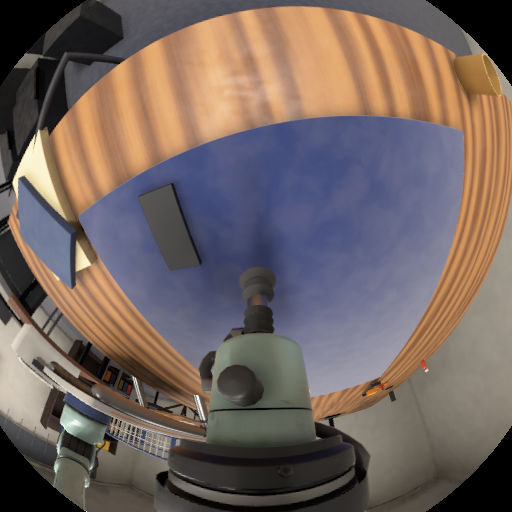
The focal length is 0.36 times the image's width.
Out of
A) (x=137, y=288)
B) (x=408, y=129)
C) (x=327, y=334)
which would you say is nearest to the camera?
(x=408, y=129)

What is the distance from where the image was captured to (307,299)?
10.99 inches

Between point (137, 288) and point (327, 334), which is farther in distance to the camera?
point (327, 334)

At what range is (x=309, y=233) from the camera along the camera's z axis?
0.218 metres

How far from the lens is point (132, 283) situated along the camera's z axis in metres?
0.263

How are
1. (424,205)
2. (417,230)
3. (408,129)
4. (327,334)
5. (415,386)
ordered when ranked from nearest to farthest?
(408,129)
(424,205)
(417,230)
(327,334)
(415,386)

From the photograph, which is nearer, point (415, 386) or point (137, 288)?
point (137, 288)

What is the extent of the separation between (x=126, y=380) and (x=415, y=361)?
494.3 cm

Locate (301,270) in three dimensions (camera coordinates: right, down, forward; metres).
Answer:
(0.062, 0.020, 0.248)

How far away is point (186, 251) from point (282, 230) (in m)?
0.121

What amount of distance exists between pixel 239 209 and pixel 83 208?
26.3 centimetres

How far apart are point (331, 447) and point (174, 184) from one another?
23.3 centimetres

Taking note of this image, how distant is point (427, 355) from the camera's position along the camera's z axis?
0.620 m

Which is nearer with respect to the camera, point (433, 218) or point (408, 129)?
point (408, 129)

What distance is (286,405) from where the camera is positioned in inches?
1.71

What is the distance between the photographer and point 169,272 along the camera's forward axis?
249 mm

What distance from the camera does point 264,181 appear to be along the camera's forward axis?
0.608 ft

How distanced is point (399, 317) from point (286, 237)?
0.364m

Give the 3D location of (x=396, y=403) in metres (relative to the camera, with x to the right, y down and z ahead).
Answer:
(3.009, 3.159, 2.219)

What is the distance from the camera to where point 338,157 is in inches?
6.61

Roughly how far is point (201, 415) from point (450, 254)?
1096 millimetres

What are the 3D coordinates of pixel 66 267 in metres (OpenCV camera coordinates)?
(-0.354, 0.021, 0.215)

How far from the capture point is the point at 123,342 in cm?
41.2
